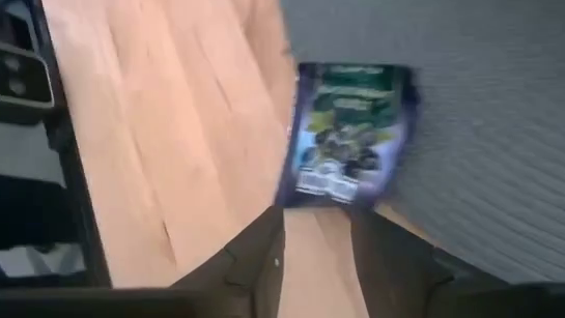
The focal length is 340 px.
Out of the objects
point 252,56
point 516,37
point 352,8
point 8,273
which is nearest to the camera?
point 516,37

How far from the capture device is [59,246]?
0.775ft

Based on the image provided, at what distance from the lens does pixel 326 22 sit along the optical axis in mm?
172

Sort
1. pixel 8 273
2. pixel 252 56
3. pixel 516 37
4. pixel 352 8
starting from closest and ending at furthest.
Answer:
pixel 516 37 → pixel 352 8 → pixel 252 56 → pixel 8 273

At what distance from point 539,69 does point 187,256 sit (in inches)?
7.77

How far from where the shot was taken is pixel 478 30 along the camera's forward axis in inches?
5.66

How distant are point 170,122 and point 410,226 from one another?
150 millimetres

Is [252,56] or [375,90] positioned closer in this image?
[375,90]

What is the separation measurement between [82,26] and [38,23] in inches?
2.03

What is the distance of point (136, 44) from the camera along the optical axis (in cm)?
22.6

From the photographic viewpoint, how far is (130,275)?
0.215 metres

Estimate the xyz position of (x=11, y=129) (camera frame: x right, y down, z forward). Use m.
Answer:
(-0.193, -0.021, 0.241)

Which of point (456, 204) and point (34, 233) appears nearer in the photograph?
point (456, 204)

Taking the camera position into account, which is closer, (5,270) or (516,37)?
(516,37)

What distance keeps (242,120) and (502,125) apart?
0.126m

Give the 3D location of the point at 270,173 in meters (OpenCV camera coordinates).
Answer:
(-0.007, 0.008, 0.181)

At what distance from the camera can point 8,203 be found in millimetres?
241

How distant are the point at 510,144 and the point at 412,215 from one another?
50 millimetres

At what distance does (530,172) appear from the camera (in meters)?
0.133

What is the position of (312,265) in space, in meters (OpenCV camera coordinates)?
(0.015, 0.054, 0.168)

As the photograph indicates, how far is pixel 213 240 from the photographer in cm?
19.2

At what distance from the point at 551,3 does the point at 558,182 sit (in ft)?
0.239

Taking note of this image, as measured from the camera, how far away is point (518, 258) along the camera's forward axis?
0.432 feet
